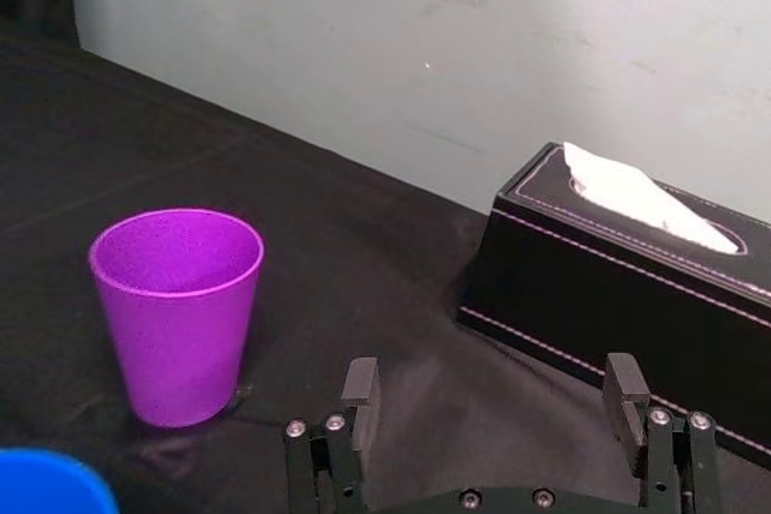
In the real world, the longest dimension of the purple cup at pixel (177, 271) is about 9.4 centimetres.
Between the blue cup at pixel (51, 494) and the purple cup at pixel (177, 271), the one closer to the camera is the blue cup.
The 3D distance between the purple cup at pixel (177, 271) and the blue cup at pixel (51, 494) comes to 13.1 centimetres.
